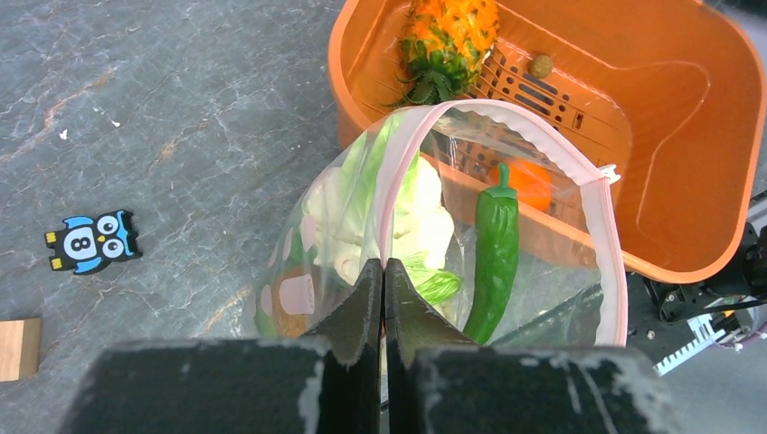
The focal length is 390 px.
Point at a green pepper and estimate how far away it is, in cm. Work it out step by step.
Location: (495, 262)
Edges: (476, 251), (518, 256)
Span in the image = sqrt((518 - 476)**2 + (256 - 251)**2) = 42 px
True span ~ 2.6 cm
Distance = focal length * true span / span in the image = 390 * 2.6 / 42 = 24.1 cm
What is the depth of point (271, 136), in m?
0.43
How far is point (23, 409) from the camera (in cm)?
34.4
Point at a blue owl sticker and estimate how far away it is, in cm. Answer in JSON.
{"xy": [93, 241], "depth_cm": 36.0}
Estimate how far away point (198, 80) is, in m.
0.42
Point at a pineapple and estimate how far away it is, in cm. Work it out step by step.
Location: (448, 36)
Edges: (401, 53), (489, 53)
Span in the image = 489 - 401 = 88 px
True span ~ 8.9 cm
Distance = focal length * true span / span in the image = 390 * 8.9 / 88 = 39.4 cm
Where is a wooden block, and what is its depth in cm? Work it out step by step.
Location: (18, 347)
Edges: (21, 319), (21, 378)
Span in the image = 378 - 319 = 59 px
True span ~ 5.0 cm
Distance = focal length * true span / span in the image = 390 * 5.0 / 59 = 33.1 cm
